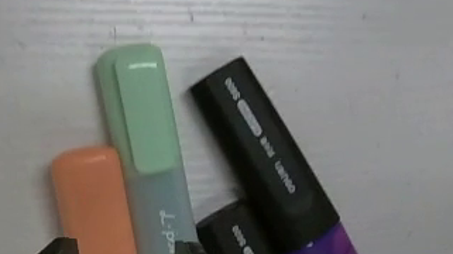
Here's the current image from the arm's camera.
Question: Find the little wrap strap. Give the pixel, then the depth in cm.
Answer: This photo doesn't show any little wrap strap.

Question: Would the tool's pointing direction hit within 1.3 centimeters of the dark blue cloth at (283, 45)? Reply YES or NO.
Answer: No dark blue cloth in view, so I can't say.

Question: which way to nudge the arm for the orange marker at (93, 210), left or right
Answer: left

